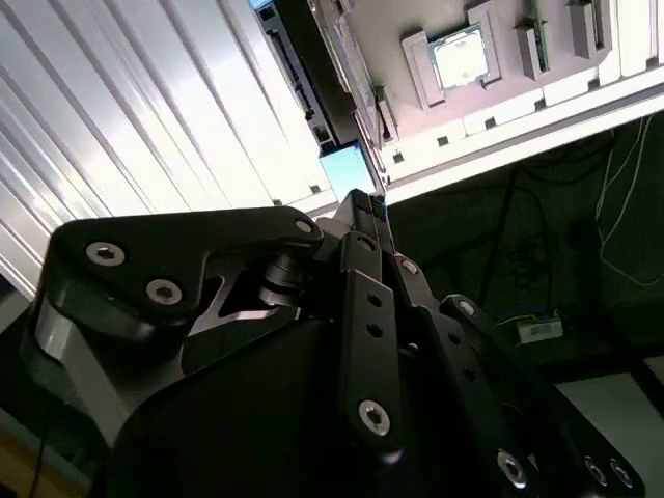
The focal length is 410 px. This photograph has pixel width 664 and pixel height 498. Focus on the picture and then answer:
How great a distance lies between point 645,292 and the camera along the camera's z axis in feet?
4.690

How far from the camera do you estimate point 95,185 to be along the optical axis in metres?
0.393

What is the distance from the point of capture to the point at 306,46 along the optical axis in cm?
17.3

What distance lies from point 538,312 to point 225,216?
1613mm

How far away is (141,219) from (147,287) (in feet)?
0.066

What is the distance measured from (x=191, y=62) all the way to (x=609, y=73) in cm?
32.5

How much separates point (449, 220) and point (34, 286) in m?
1.110

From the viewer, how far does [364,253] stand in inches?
4.67

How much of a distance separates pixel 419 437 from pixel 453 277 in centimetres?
140.1

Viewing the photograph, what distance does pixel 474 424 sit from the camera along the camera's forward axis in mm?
72

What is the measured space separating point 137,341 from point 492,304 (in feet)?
5.072

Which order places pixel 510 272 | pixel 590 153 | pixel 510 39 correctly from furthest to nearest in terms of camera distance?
pixel 510 272, pixel 590 153, pixel 510 39

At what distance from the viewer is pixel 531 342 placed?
156.8 cm

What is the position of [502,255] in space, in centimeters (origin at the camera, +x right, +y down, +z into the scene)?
(57.5, 2.9, 136.8)

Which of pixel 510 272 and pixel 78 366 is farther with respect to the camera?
pixel 510 272

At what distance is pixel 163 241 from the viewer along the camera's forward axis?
83 mm

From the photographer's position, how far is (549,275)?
1399 mm

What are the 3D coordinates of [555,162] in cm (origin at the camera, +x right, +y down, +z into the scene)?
(65.9, -24.8, 119.3)

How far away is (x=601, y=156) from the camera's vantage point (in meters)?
1.179

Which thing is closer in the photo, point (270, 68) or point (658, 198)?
point (270, 68)

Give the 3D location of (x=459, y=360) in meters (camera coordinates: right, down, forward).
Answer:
(0.028, 0.024, 0.088)

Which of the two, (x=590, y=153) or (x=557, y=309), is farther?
(x=557, y=309)

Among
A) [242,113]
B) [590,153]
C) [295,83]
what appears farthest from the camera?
[590,153]
